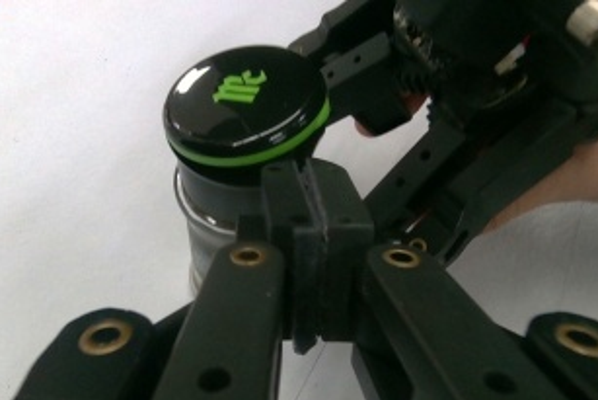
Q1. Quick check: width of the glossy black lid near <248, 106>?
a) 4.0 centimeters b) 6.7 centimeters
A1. a)

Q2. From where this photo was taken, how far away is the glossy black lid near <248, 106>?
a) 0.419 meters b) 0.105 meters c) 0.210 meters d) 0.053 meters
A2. b)

